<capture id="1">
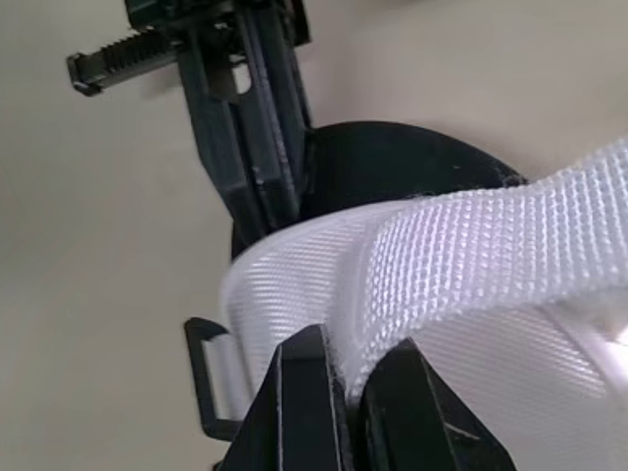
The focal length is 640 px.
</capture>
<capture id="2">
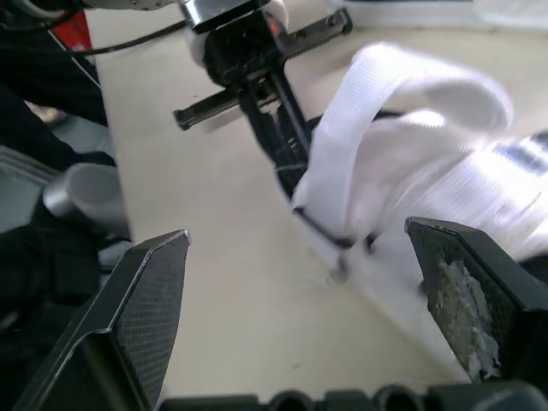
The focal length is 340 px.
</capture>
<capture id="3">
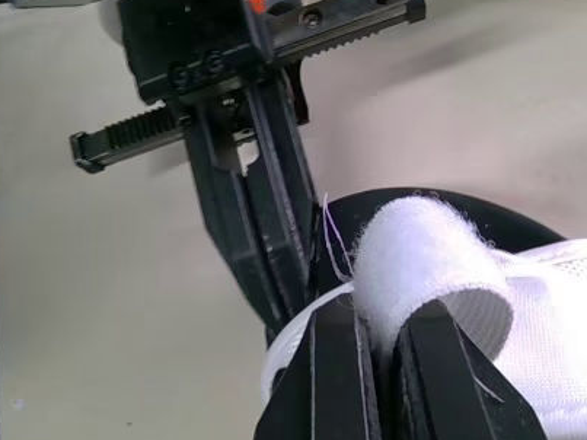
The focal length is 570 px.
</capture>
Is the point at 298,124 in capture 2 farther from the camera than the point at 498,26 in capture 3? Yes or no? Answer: no
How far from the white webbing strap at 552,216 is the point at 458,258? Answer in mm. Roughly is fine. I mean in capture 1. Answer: around 11 millimeters
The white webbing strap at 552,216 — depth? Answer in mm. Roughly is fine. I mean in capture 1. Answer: around 70 millimeters
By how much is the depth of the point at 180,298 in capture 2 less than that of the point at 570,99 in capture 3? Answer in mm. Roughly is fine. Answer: 98 millimeters
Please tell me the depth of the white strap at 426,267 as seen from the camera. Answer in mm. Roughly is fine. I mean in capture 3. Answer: around 83 millimeters
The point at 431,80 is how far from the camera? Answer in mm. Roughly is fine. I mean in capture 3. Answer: around 210 millimeters
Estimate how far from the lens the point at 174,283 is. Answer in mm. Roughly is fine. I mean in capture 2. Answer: around 89 millimeters
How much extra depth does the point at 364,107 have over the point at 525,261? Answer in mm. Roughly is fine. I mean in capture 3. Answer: around 85 millimeters
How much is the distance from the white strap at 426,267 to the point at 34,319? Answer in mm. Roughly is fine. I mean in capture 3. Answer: around 174 millimeters
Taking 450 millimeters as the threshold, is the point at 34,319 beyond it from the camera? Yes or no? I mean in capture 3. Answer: no
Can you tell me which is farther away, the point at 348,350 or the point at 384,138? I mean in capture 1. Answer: the point at 384,138
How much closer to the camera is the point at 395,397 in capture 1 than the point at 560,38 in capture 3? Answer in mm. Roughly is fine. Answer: 133 millimeters
